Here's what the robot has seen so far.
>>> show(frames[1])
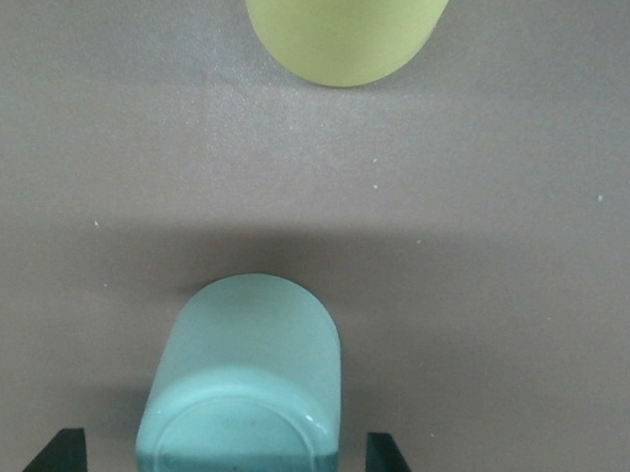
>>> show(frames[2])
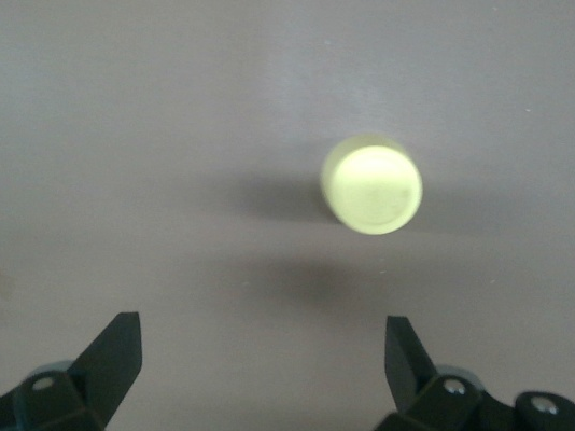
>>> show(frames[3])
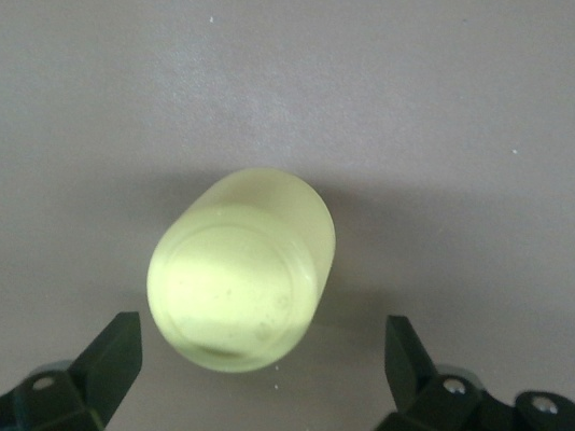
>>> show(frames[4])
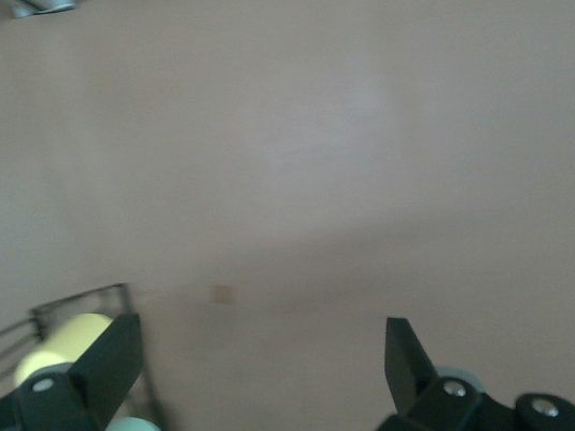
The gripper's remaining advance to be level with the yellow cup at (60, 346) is 25.0 centimeters.
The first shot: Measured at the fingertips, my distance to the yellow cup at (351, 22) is 13.7 centimeters.
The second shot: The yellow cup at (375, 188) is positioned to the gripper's right.
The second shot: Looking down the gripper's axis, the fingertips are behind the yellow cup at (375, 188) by 9.9 centimeters.
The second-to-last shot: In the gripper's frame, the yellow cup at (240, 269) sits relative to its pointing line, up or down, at 3.4 centimeters up.
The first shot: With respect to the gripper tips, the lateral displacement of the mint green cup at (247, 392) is 0.7 centimeters right.
